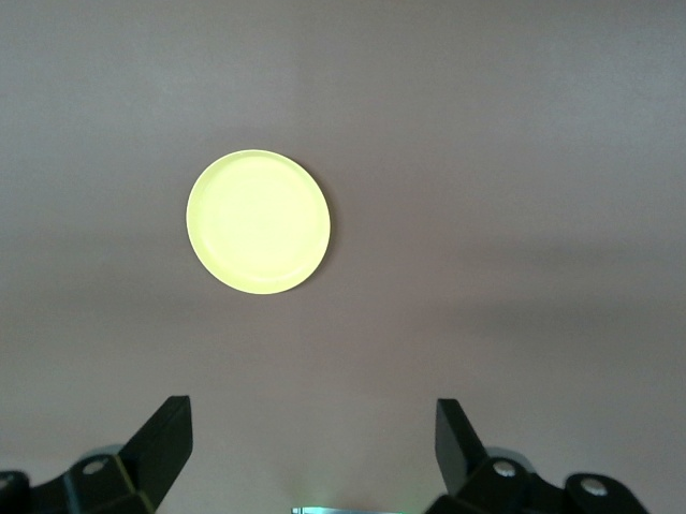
<question>Find the yellow plate and give the pixel.</question>
<answer>(258, 221)</answer>
<question>Camera distance of point (613, 248) (mm)? Tell me briefly.</question>
<answer>Point (613, 248) sits about 513 millimeters away.</answer>
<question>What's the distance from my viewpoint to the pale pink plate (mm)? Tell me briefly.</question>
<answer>There isn't a pale pink plate in this view.</answer>
